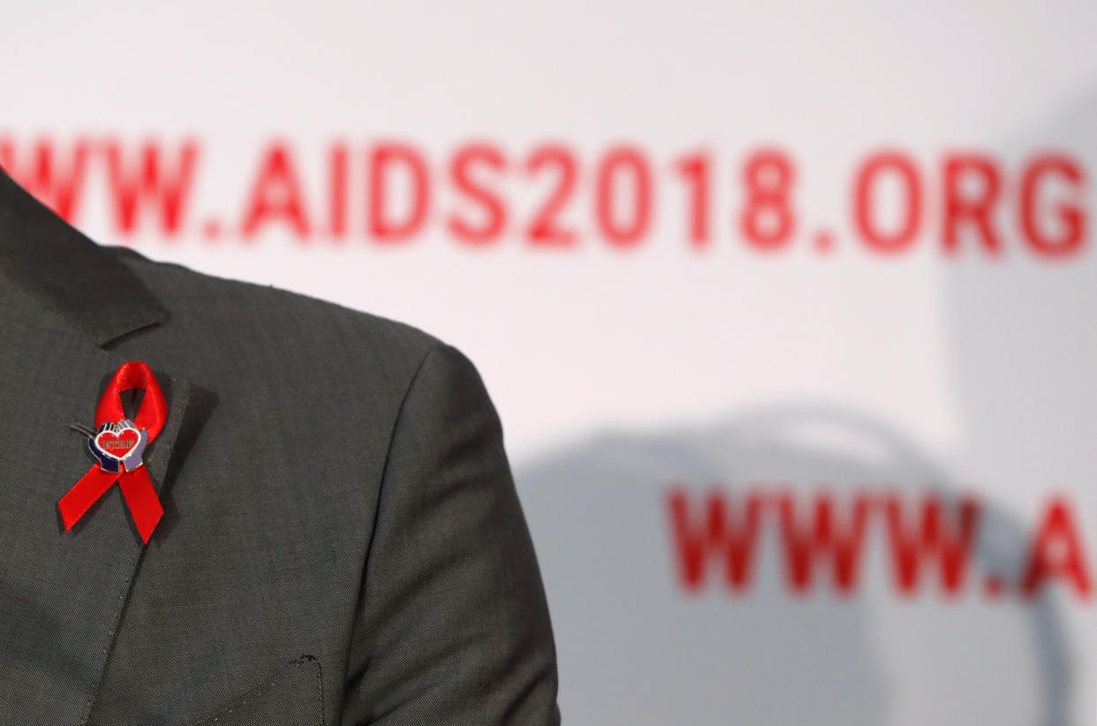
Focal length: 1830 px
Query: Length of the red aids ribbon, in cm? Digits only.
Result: 6.8
